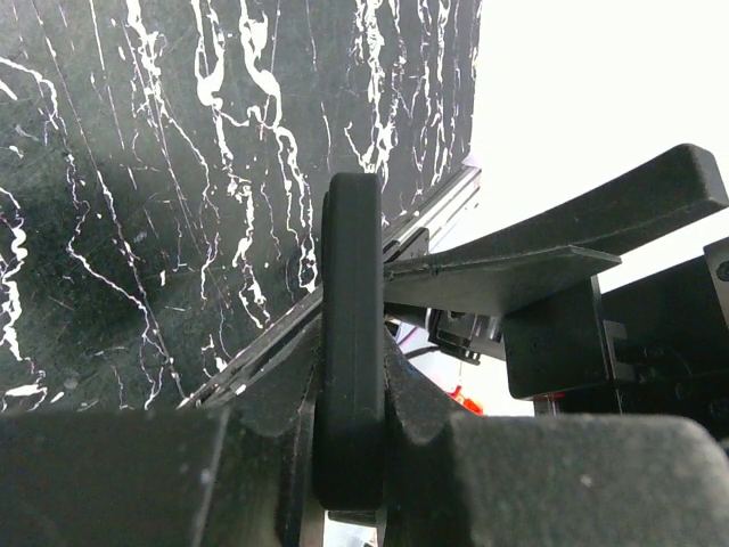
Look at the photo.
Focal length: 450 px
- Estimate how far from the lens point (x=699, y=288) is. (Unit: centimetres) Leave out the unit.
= 14.0
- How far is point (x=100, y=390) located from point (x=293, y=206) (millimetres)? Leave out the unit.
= 174
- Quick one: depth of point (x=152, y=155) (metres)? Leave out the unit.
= 0.226
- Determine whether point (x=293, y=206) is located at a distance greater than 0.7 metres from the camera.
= No.
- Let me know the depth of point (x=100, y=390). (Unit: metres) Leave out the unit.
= 0.236
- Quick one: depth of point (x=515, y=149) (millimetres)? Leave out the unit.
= 635
